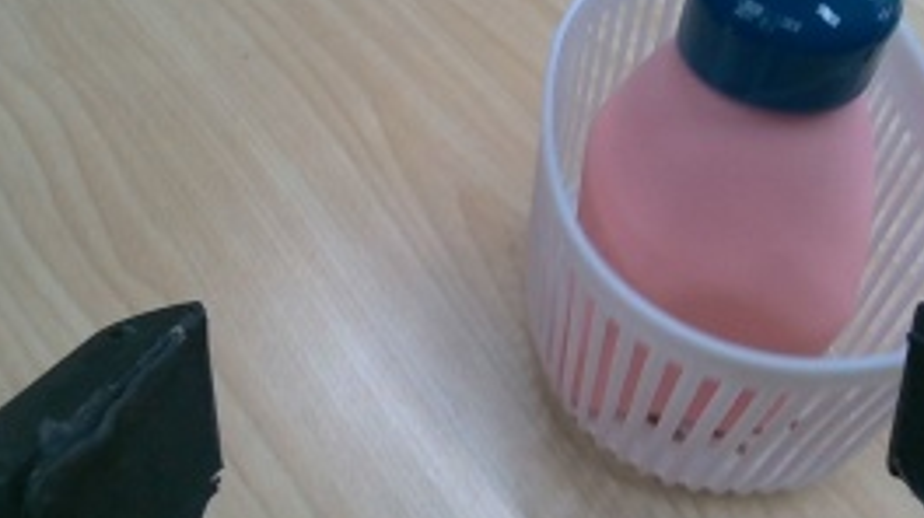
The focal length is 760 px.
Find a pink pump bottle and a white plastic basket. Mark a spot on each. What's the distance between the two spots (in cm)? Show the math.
Pink pump bottle: pixel (726, 187), depth ≈ 14.9 cm
White plastic basket: pixel (761, 421), depth ≈ 16.1 cm
Gap in the image plane ≈ 4.9 cm
Depth gap = 16.1 - 14.9 = 1.2 cm
Straight-line distance = √(gap in the image plane² + depth gap²) = √(4.9² + 1.2²) = 5.0 cm
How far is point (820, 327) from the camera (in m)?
0.17
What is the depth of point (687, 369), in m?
0.15
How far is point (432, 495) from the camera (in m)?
0.21
